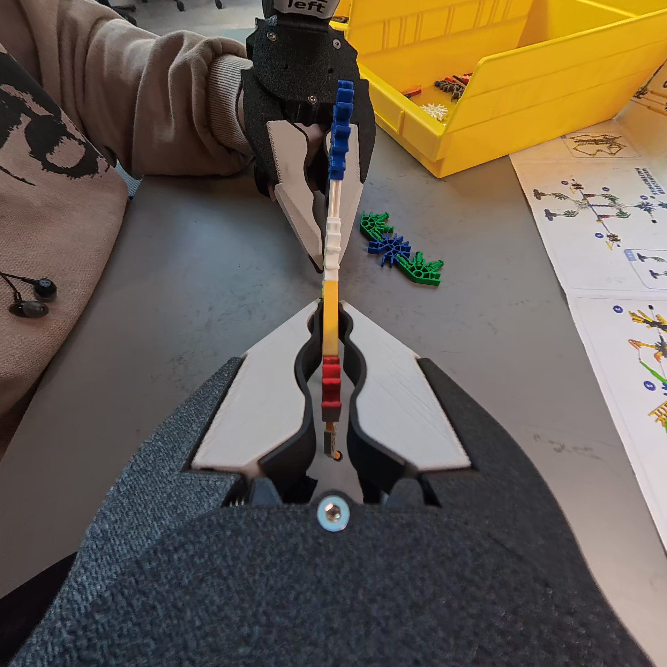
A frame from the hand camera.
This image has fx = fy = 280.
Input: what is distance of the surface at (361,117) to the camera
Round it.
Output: 8 inches
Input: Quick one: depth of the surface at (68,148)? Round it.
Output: 10 inches
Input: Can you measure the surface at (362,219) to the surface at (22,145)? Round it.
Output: 11 inches
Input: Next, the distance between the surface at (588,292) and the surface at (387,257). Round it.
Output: 6 inches
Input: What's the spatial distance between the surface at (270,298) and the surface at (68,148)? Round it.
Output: 9 inches
